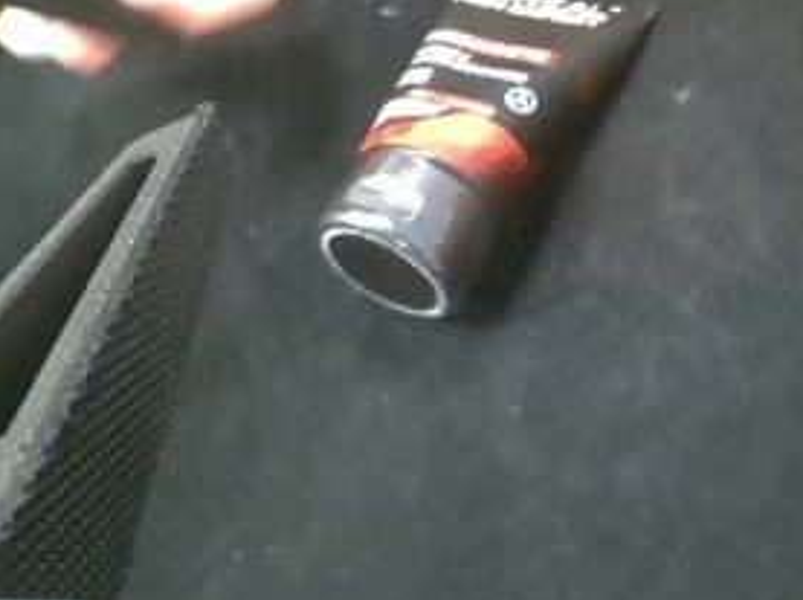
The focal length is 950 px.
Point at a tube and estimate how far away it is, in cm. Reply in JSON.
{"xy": [526, 53], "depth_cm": 30.0}
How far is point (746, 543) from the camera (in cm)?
24.3
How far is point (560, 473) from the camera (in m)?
0.264
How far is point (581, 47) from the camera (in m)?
0.303
